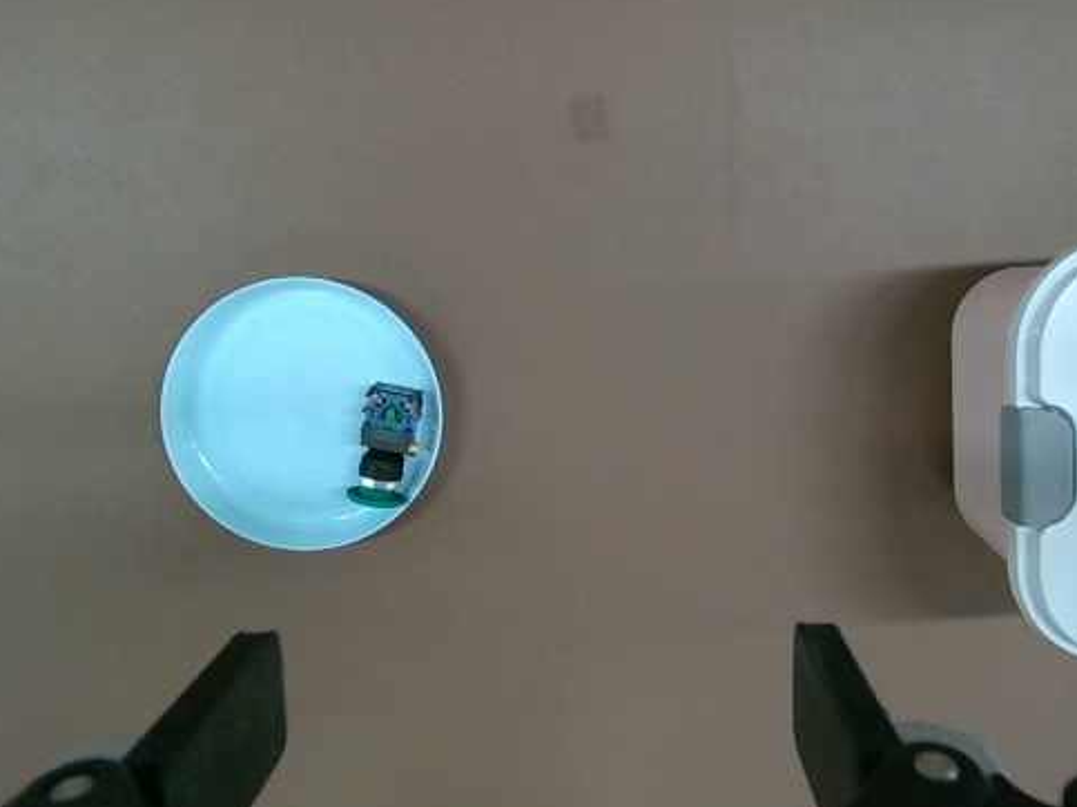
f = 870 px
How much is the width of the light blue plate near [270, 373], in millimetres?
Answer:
around 184 mm
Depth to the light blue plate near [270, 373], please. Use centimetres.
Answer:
around 58.4 cm
